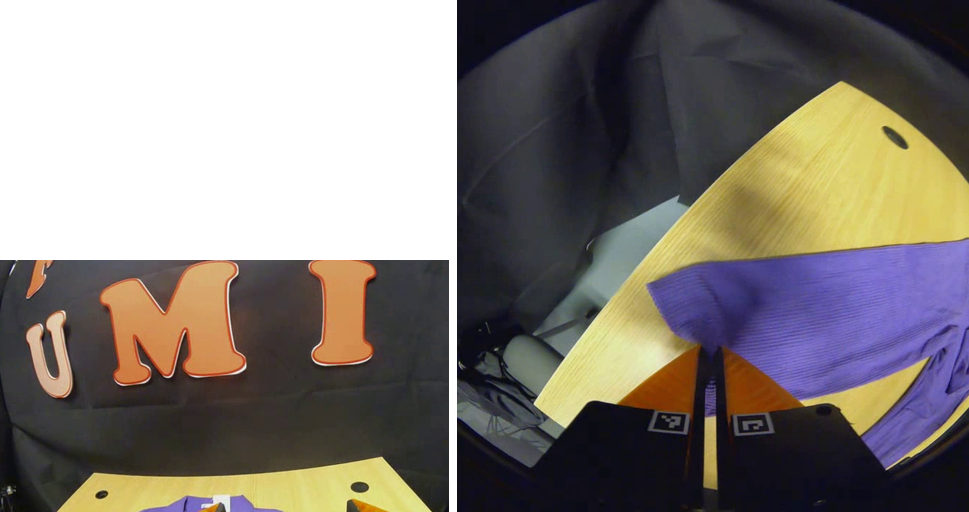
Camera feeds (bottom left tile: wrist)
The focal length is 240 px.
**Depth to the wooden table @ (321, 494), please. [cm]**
54.1cm

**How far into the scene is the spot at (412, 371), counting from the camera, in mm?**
504mm

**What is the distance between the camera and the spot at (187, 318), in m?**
0.537m

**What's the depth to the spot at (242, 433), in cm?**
64.4cm

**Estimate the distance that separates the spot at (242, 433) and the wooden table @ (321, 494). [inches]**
11.6in

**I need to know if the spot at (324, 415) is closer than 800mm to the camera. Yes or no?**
yes

